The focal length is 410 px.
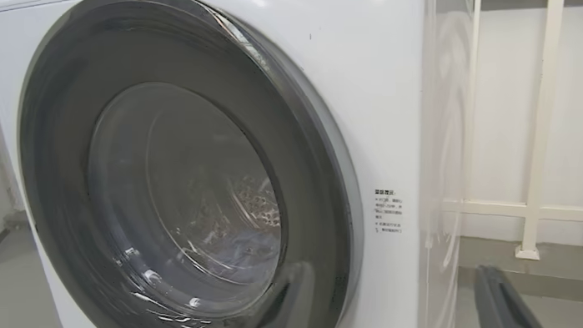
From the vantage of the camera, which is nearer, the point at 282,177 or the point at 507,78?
the point at 282,177

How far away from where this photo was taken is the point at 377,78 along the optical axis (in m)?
0.381

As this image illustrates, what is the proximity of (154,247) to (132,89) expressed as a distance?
0.770 ft

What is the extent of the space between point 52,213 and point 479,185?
98.2 centimetres

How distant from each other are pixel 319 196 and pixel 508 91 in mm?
867

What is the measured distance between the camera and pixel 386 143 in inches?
15.35

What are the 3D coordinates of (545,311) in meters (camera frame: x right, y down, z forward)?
(0.644, 0.375, 0.907)

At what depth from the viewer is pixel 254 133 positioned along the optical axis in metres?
0.423

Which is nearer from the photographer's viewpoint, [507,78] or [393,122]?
[393,122]

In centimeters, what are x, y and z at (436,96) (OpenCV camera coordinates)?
(15.1, -7.2, 41.5)

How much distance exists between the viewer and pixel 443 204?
19.36 inches

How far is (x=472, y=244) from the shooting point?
114.0 centimetres

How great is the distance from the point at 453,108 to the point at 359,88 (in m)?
0.193

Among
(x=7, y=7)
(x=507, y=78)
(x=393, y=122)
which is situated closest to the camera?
(x=393, y=122)

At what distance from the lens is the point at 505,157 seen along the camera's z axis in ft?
3.458

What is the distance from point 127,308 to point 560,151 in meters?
1.056

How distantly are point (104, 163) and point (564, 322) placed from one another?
1.019 meters

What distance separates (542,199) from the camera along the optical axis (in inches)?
40.74

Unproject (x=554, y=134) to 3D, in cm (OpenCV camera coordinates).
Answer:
(70.2, -8.7, 99.5)

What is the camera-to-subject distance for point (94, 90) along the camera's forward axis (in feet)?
1.701

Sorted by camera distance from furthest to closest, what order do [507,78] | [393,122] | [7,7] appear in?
[507,78], [7,7], [393,122]

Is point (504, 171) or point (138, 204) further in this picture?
point (504, 171)

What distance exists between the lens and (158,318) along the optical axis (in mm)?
572
